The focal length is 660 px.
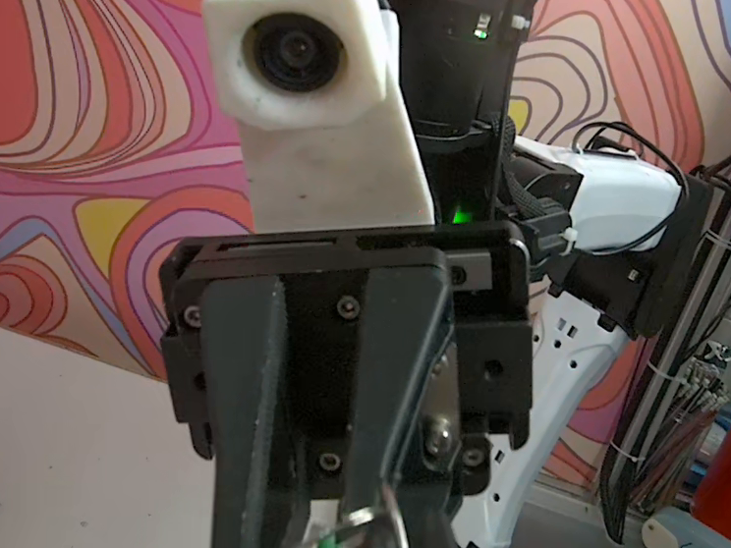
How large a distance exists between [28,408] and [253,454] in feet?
2.23

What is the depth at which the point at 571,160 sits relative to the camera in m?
0.40

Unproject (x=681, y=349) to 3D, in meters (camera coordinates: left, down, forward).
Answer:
(-0.373, 0.079, 0.777)

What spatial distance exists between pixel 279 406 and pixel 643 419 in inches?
30.17

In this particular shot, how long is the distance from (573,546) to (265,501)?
0.75m

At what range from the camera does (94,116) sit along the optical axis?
0.77m

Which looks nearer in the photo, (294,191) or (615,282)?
(294,191)

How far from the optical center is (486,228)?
0.599 ft

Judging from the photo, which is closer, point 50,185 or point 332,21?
point 332,21

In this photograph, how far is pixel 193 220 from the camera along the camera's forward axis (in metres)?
0.81

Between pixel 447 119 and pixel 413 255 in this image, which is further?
pixel 447 119

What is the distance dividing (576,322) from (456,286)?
35.2 cm

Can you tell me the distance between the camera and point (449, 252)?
7.19 inches

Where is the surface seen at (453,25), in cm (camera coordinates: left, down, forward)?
(-3.1, -8.0, 21.8)

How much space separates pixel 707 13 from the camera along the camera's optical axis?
2.153 ft

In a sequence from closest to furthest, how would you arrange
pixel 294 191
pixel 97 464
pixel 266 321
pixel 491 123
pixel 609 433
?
pixel 266 321
pixel 294 191
pixel 491 123
pixel 97 464
pixel 609 433

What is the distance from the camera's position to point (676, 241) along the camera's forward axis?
468mm

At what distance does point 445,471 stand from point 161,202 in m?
0.69

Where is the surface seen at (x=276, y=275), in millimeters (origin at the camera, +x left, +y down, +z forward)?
(22, -1, 168)

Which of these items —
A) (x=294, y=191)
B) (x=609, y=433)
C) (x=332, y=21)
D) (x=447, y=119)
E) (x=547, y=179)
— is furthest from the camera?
(x=609, y=433)

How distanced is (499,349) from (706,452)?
0.90m

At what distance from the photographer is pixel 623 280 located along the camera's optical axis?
484mm

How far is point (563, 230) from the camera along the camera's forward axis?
31.5cm
